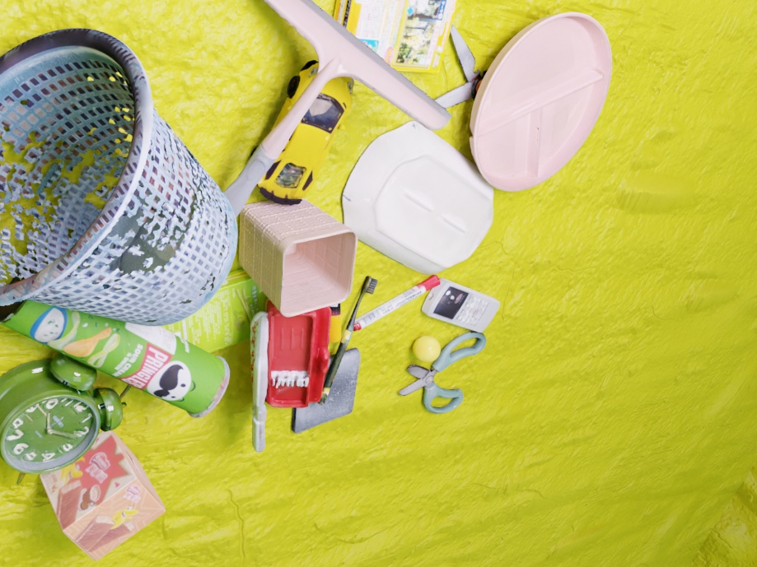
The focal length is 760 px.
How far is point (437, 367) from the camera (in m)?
1.173
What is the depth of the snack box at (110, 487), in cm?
85.6
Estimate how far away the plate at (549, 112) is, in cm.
94.9
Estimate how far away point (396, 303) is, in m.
1.024
